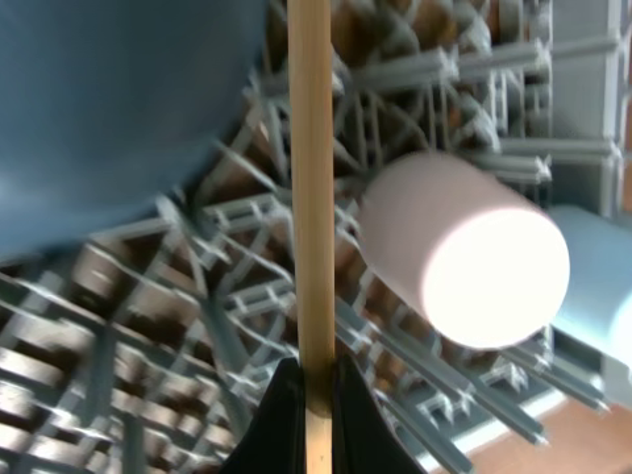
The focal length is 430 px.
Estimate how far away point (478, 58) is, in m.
0.220
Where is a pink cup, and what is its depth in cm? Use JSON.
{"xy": [469, 265], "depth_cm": 15.1}
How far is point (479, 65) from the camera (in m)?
0.219
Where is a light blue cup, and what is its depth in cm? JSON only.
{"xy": [627, 296], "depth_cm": 20.5}
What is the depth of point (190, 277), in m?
0.229
